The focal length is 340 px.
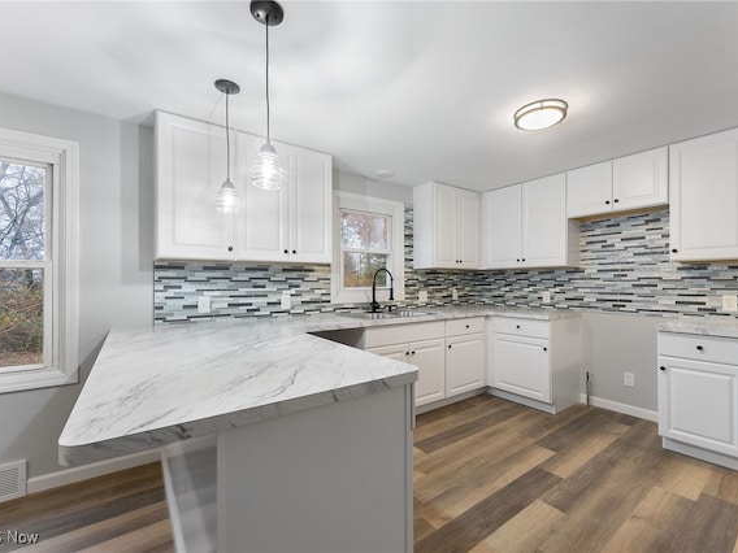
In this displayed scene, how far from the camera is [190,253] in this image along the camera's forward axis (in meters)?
2.19

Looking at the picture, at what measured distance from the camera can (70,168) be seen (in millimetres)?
2117

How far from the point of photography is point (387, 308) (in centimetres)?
338

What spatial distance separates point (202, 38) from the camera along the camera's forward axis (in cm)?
149

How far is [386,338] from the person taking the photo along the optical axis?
264cm

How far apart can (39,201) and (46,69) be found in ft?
2.55

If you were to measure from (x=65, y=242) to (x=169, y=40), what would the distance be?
4.50ft

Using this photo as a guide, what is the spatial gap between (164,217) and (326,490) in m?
1.90

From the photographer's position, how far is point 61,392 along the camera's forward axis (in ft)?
6.84

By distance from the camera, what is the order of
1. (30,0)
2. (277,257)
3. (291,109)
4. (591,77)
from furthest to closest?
(277,257), (291,109), (591,77), (30,0)

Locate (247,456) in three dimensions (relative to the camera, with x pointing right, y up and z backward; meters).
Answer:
(-0.27, -0.41, -0.78)

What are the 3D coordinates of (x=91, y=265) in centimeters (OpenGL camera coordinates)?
(-170, 7, -216)

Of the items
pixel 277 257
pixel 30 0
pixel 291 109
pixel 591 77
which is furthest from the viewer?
pixel 277 257

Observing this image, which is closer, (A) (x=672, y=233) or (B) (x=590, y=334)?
(A) (x=672, y=233)

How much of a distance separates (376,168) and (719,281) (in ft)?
9.24

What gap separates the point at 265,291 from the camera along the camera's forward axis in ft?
9.07

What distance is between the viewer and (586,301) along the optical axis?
125 inches

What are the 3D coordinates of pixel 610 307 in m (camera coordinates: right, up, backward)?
(2.20, -0.28, -3.01)

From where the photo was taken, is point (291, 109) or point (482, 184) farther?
point (482, 184)

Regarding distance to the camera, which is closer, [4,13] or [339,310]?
[4,13]

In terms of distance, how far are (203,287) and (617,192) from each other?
131 inches

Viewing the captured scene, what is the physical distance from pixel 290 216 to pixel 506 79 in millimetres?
1637

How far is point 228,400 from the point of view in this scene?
0.82 m
